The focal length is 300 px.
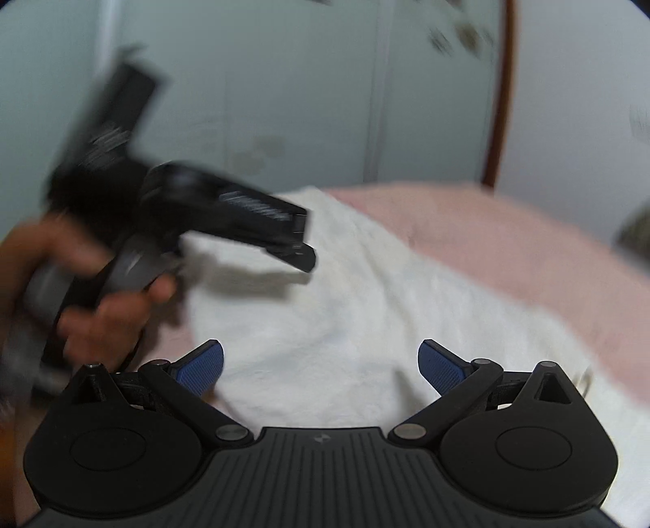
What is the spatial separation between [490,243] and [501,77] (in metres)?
1.407

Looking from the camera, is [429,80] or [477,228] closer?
[477,228]

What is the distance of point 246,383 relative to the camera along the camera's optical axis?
0.136 meters

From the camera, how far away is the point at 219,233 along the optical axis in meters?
0.173

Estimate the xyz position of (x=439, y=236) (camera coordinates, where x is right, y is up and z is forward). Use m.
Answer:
(0.146, 0.050, 0.379)

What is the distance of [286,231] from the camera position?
181 mm

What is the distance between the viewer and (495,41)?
39.05 inches

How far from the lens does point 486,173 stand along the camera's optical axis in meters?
1.391

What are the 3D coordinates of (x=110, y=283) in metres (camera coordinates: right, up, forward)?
(-0.122, -0.005, 0.136)

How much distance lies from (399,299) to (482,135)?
4.766ft

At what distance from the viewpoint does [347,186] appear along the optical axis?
99.9 centimetres

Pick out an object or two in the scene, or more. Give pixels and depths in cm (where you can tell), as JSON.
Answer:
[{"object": "pink bedcover", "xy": [508, 244], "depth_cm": 39.5}, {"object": "pants", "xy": [349, 325]}]

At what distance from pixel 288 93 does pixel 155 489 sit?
90.0 cm

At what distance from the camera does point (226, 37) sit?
1.873ft

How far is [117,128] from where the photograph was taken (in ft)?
0.356

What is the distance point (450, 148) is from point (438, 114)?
180 mm

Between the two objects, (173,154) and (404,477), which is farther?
(173,154)

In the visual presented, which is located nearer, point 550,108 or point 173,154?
point 173,154
